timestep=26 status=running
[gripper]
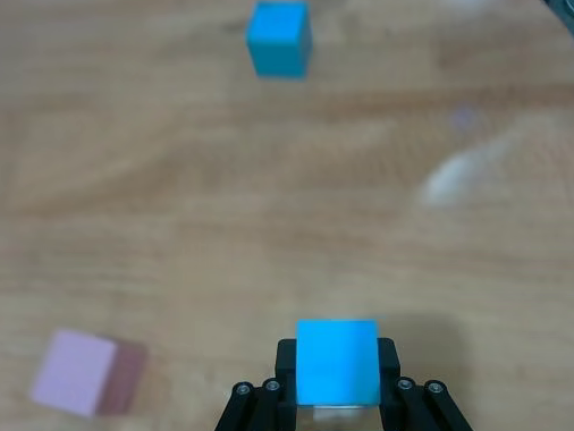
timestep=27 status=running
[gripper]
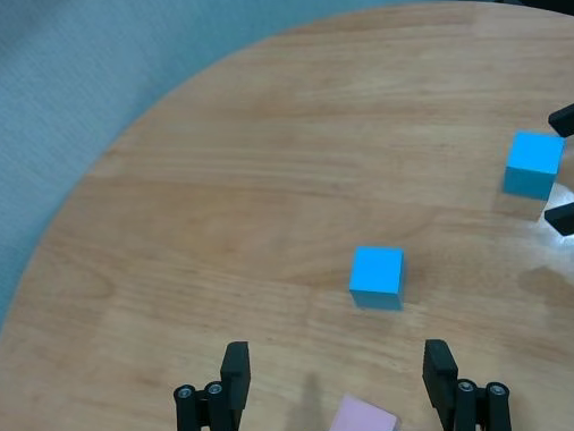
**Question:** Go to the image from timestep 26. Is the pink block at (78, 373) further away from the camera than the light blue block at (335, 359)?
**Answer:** yes

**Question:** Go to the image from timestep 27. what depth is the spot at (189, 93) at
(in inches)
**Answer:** Approximately 18.8 inches.

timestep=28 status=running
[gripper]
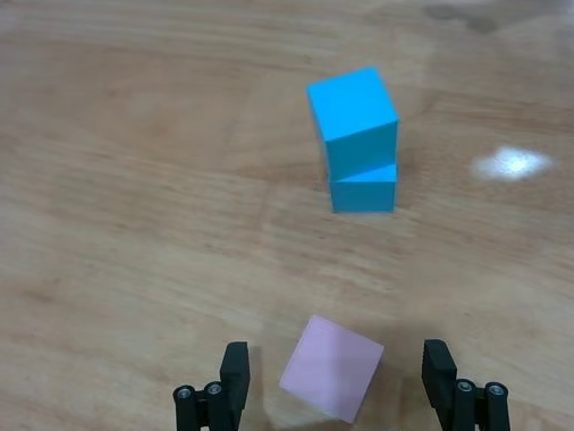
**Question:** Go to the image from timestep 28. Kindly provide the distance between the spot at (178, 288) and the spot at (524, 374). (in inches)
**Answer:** Around 6.4 inches.

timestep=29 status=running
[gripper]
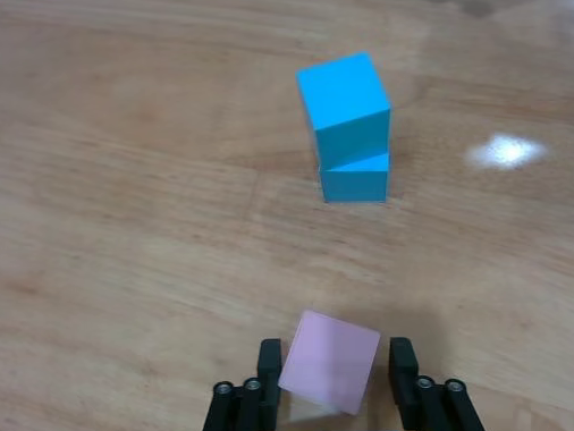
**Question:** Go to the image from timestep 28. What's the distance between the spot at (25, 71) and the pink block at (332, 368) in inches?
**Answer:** roughly 11.4 inches

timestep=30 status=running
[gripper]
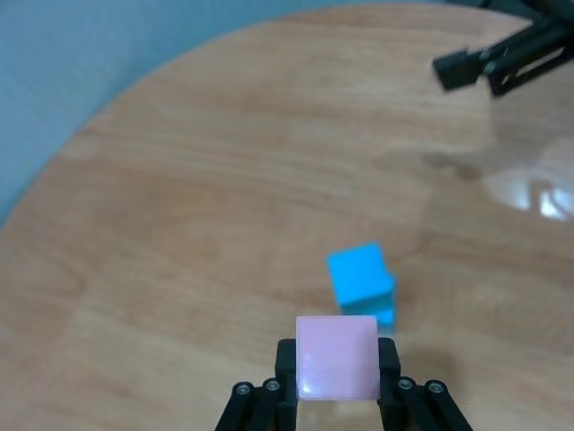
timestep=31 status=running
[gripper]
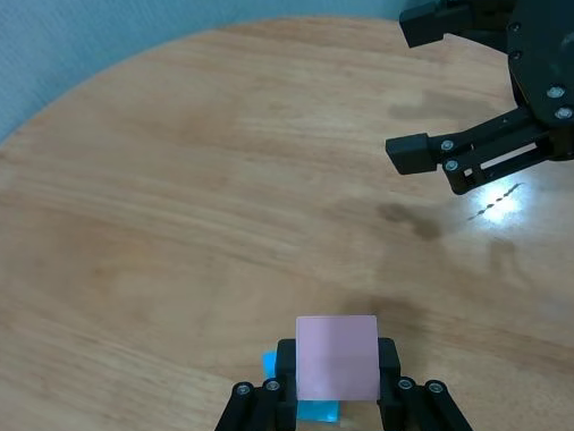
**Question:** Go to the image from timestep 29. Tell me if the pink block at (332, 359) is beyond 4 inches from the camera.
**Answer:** yes

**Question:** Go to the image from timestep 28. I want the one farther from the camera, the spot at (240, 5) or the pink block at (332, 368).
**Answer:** The spot at (240, 5) is deeper.

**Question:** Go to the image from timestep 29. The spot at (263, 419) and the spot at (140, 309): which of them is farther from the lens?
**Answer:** The spot at (140, 309) is further.

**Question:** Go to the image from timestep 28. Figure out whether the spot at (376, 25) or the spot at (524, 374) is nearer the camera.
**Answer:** The spot at (524, 374) is closer.

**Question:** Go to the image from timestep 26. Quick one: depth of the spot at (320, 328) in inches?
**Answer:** I'd say 6.3 inches.

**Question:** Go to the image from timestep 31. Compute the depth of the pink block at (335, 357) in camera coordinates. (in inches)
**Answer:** Around 6.3 inches.

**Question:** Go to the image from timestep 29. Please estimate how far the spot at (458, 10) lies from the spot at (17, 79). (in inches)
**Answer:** The distance is about 10.8 inches.

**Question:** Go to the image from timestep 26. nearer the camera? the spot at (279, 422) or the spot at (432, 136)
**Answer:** Should be the spot at (279, 422).

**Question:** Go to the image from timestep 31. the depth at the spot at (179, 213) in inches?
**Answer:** It's 13.0 inches away.

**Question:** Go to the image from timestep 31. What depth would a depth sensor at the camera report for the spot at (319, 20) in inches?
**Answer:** It's about 15.3 inches away.

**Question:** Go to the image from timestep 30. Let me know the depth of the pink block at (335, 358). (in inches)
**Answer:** Close to 6.3 inches.

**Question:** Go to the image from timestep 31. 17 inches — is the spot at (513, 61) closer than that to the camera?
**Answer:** yes

